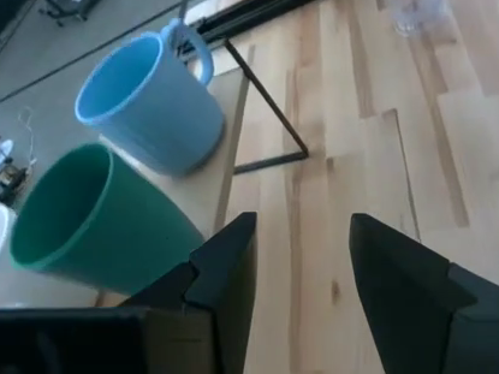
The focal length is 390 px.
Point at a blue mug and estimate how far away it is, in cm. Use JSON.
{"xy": [143, 102], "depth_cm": 26.8}
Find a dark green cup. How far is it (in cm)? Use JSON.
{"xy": [104, 235], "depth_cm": 19.6}
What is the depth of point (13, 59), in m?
4.348
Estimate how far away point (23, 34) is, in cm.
466.6
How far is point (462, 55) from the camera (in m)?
0.437
